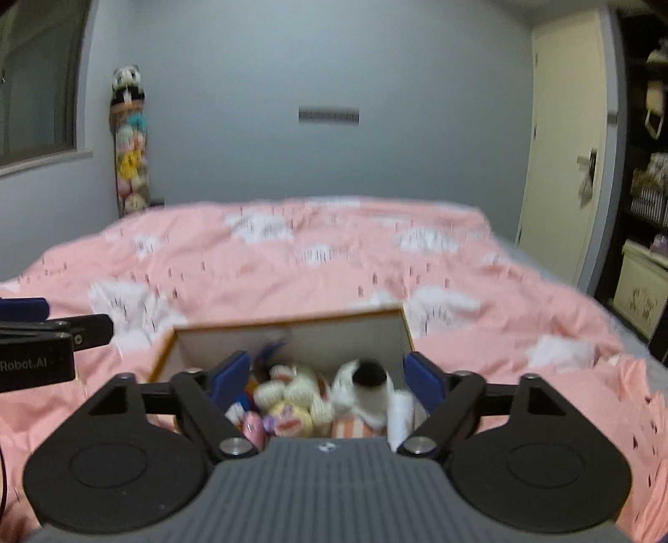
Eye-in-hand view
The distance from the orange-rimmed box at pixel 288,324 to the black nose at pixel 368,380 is 11.8 centimeters.
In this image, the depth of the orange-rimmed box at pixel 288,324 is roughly 36.5 centimeters.
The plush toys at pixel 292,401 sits 31.9 centimeters from the camera.
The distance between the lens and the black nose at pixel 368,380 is 30.3 centimeters.
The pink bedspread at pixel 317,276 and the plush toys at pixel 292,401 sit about 33.3 centimeters from each other.
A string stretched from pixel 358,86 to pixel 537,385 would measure 233.4 centimeters.
